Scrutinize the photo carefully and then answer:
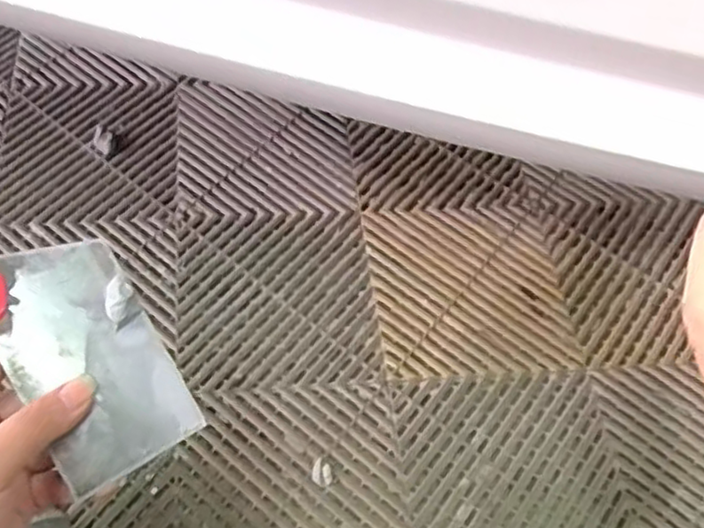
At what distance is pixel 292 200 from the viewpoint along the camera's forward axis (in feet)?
2.546

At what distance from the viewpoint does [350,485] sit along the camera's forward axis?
0.632m

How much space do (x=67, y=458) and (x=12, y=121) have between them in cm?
56.0

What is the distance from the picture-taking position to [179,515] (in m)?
0.601

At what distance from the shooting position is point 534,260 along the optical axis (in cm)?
78.0

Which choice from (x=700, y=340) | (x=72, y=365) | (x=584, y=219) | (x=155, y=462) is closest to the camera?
(x=700, y=340)

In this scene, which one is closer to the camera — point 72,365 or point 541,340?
point 72,365

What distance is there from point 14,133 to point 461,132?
60.7cm

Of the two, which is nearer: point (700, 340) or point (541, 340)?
point (700, 340)

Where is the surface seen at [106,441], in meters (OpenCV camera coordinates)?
(-0.128, 0.092, 0.348)

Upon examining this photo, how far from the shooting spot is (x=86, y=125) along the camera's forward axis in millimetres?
782

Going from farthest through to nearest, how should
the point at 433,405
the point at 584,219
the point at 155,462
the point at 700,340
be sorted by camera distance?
1. the point at 584,219
2. the point at 433,405
3. the point at 155,462
4. the point at 700,340

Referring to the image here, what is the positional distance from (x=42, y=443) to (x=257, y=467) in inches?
13.38

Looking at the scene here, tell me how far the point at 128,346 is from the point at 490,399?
42.8cm

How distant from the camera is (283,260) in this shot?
742 mm

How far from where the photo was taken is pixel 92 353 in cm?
35.0

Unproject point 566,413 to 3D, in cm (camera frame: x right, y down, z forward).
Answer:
(20.6, 14.4, 69.1)

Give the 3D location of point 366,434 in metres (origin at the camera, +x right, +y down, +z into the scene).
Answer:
(0.013, 0.162, 0.661)

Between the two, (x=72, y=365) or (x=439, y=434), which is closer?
(x=72, y=365)

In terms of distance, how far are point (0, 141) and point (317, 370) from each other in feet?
1.463

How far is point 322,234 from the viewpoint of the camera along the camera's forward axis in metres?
0.762

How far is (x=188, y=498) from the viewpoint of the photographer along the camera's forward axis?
60.9 cm

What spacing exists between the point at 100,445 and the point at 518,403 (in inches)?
17.77
